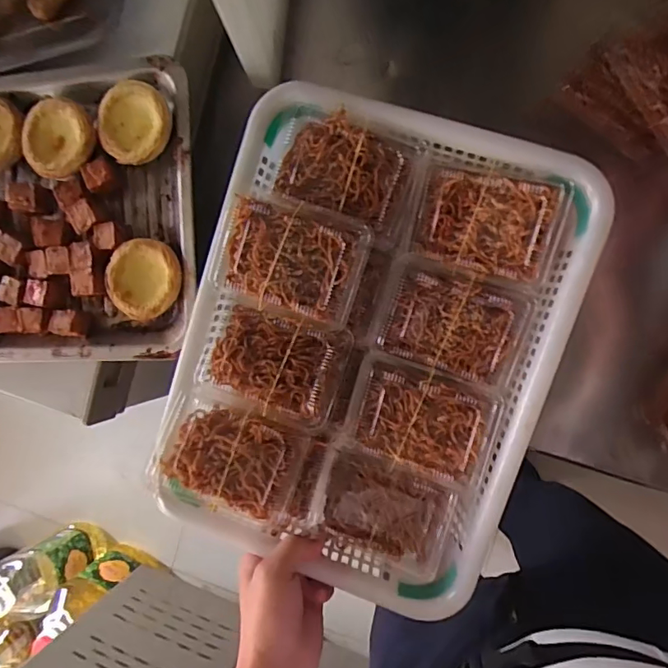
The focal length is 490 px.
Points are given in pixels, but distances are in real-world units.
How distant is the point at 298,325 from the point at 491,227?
17.1 cm

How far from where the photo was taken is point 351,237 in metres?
0.383

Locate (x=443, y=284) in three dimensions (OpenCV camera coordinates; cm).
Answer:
(9.0, -4.1, 40.5)

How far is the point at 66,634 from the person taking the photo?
1005mm

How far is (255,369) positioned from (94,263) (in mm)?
191

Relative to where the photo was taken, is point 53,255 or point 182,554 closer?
point 53,255

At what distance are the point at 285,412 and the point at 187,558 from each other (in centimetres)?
137.6

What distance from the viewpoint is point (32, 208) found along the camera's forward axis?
471mm

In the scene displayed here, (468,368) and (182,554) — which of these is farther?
(182,554)

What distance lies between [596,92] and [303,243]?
298 millimetres

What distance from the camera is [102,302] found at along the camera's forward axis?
479 millimetres

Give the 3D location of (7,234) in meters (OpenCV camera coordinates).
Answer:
(-0.310, -0.095, 0.469)

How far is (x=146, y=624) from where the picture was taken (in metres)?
1.083

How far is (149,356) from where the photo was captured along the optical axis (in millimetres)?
460

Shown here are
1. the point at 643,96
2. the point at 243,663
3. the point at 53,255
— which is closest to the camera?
the point at 243,663

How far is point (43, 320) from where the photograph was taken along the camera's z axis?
1.543 ft

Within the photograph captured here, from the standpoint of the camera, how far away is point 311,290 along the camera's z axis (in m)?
0.393

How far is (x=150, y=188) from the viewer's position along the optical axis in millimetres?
471

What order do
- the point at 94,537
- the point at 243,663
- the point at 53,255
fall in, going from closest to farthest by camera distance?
the point at 243,663 → the point at 53,255 → the point at 94,537

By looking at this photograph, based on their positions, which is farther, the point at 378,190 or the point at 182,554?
the point at 182,554

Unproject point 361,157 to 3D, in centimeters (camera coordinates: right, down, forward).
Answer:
(2.1, -13.7, 38.4)

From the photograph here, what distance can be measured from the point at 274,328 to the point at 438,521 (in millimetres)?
214

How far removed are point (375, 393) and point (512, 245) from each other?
16.0cm
